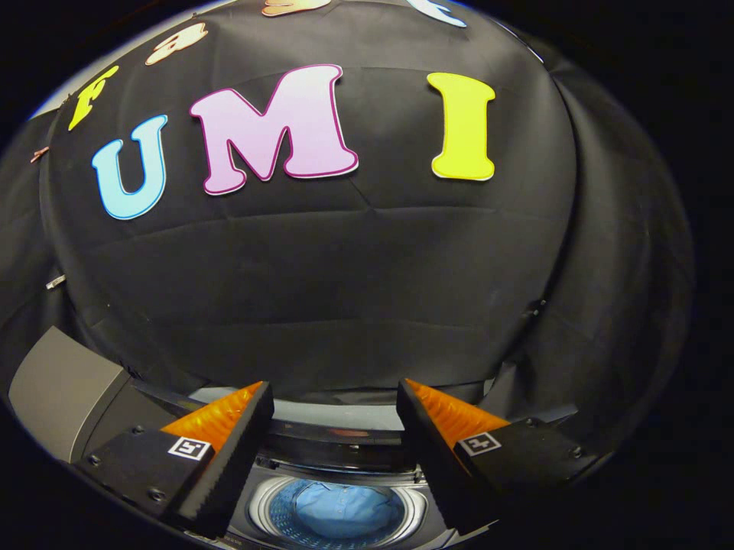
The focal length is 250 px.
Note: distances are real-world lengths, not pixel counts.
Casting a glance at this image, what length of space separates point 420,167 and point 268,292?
1.681ft

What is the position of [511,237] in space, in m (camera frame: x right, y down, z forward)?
(0.391, -0.118, 0.586)

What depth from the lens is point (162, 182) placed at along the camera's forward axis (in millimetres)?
433

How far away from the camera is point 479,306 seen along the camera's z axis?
690 mm

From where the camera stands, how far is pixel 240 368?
0.779 metres

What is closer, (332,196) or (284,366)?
(332,196)

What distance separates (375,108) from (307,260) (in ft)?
1.422

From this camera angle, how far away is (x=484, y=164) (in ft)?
1.596

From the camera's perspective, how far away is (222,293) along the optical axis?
0.613 meters

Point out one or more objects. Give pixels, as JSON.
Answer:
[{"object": "pale strip", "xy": [330, 416]}, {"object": "top-loading washing machine", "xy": [269, 513]}]

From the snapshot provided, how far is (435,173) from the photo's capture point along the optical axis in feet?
1.629

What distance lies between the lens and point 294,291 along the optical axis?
2.052ft

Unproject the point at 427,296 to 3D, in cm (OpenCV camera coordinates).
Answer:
(16.2, 6.5, 65.6)

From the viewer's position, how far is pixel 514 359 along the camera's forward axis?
0.740 meters

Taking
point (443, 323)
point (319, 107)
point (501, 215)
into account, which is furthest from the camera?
point (443, 323)

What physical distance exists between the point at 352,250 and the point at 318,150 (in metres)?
0.273

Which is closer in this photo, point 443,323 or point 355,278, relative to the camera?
point 355,278

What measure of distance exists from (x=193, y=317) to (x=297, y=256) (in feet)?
1.420
